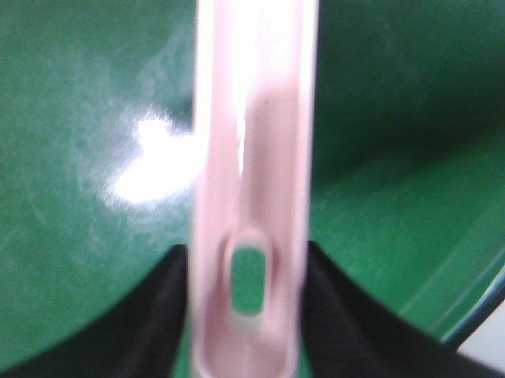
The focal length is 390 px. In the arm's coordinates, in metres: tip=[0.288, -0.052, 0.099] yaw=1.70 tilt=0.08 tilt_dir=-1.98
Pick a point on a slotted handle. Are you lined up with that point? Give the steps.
Slotted handle: pixel (252, 196)
Spot straight below the gripper: (243, 268)
Offset right in the picture: about 0.003 m
Offset up in the picture: about 0.021 m
Picture right, in the arm's axes = (cos(yaw), sin(yaw)) = (cos(1.70), sin(1.70)) = (-0.129, 0.992)
Picture up, in the arm's axes = (-sin(yaw), cos(yaw)) = (-0.992, -0.129)
Move = offset right * picture right + offset up * picture up = 0.003 * (-0.129, 0.992) + 0.021 * (-0.992, -0.129) = (-0.021, 0.000) m
New position = tip + move = (0.288, -0.052) + (-0.021, 0.000) = (0.267, -0.052) m
Distance to move = sqrt((-0.021)^2 + 0.000^2) = 0.021 m
Lined up (within 0.02 m)? 0.021 >= 0.02, so no
